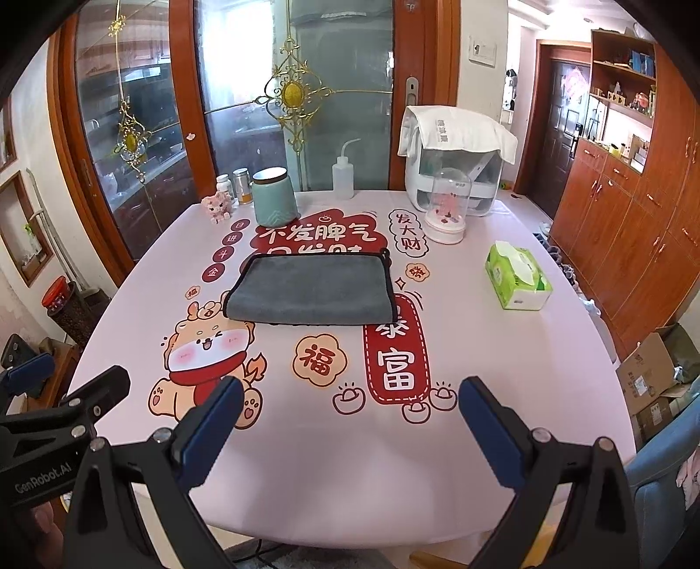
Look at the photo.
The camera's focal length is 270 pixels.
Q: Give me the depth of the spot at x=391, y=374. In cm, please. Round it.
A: 38 centimetres.
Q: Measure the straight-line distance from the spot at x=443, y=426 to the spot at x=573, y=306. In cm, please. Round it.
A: About 44 centimetres apart.
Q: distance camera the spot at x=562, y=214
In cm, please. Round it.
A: The spot at x=562, y=214 sits about 167 centimetres away.
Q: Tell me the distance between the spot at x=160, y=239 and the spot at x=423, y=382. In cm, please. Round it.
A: Around 82 centimetres, point to point.
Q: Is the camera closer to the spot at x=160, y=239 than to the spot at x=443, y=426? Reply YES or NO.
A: NO
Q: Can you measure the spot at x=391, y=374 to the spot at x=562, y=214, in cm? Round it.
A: About 234 centimetres apart.
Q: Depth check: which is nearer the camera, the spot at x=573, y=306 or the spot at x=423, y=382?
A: Closer: the spot at x=423, y=382
